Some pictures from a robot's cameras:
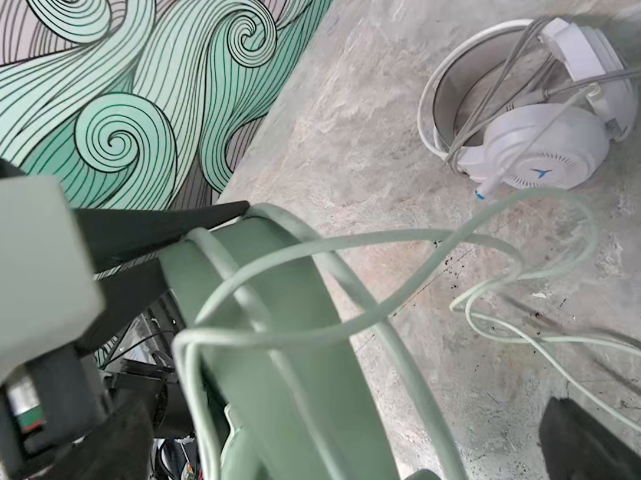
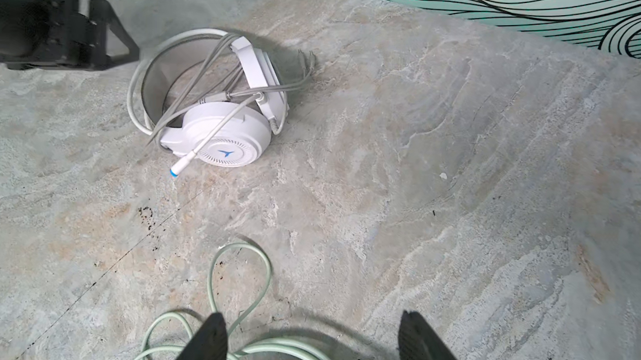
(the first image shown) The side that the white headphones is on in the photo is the right.
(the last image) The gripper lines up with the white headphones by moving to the left.
